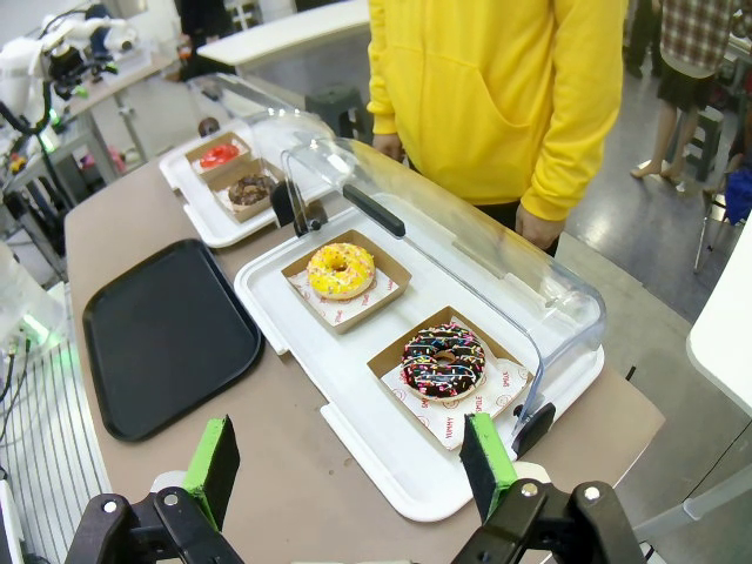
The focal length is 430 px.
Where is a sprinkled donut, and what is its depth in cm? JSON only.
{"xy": [448, 381], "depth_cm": 44.9}
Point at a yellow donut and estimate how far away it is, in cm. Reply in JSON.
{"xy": [341, 269], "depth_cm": 59.4}
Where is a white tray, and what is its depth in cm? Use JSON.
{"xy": [421, 478], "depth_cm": 41.2}
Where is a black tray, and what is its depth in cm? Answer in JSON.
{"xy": [170, 334], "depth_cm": 59.0}
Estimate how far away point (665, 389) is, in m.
1.17
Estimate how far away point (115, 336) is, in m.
0.60
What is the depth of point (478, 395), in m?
0.46
